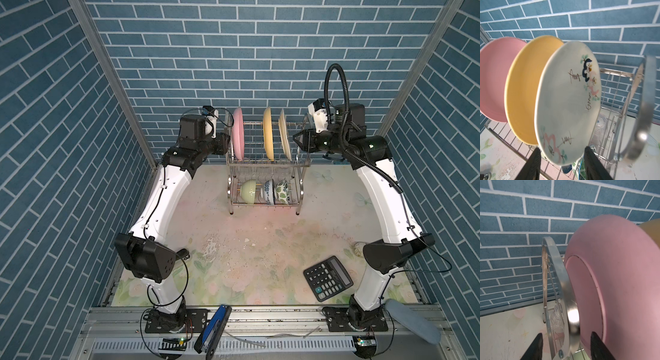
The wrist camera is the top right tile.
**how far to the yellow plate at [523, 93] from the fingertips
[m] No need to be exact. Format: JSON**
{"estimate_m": 0.10}

